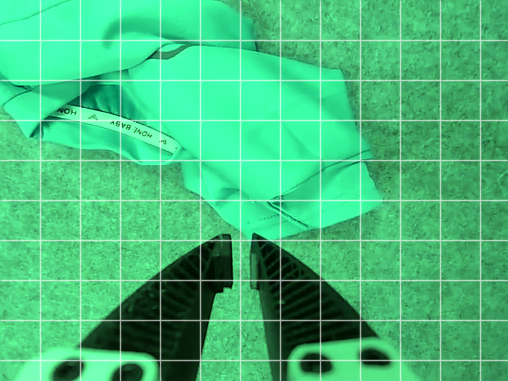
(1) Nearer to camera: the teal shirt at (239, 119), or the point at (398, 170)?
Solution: The teal shirt at (239, 119)
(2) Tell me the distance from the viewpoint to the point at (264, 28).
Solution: Approx. 23.5 centimetres
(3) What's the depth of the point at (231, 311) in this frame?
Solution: Approx. 27.0 centimetres
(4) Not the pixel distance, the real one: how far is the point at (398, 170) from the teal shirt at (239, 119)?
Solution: Approx. 12.2 centimetres
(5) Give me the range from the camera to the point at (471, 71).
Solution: Approx. 23.0 centimetres
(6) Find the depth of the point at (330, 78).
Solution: Approx. 21.9 centimetres
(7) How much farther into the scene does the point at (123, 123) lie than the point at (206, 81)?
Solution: Approx. 4.3 centimetres
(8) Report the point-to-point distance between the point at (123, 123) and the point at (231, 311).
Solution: Approx. 15.5 centimetres
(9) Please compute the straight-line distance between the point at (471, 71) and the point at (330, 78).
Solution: Approx. 9.3 centimetres
